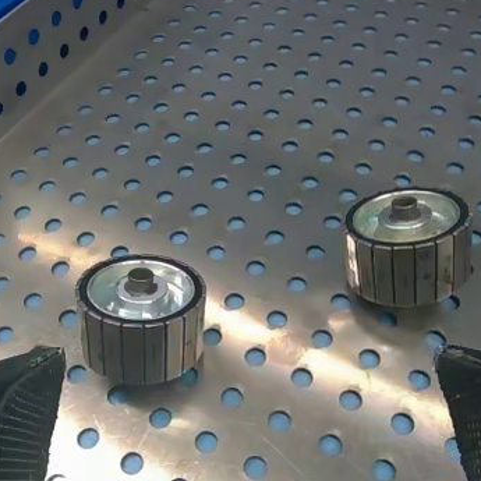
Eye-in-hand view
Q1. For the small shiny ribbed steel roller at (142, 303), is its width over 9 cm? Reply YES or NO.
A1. NO.

